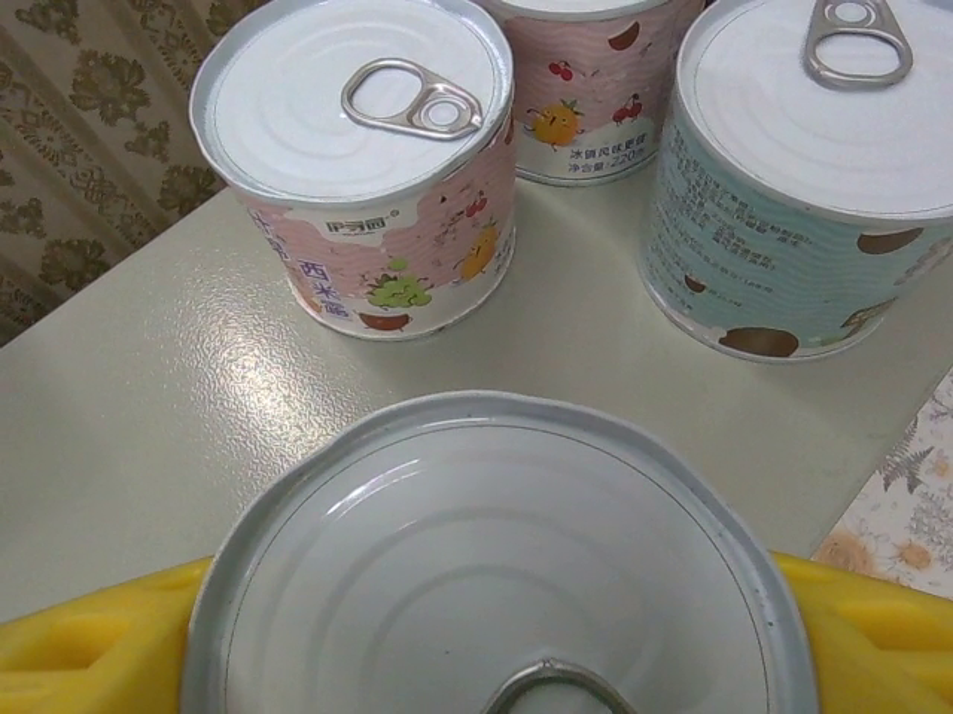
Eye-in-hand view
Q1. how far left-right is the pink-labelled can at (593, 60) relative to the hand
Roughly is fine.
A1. It's 3cm to the right.

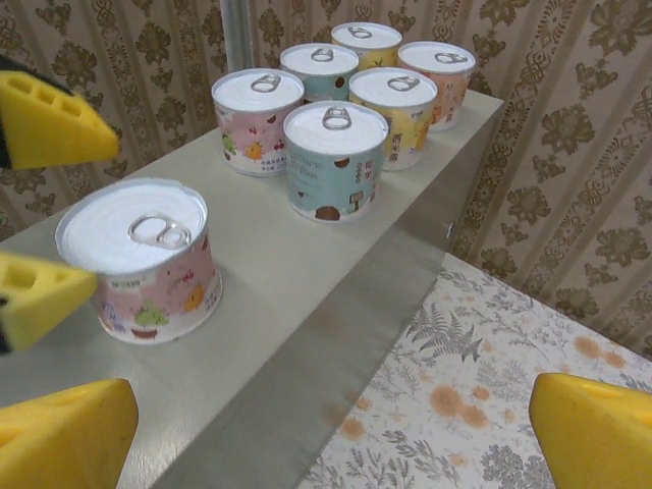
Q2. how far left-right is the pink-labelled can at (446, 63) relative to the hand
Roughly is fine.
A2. It's 11cm to the right.

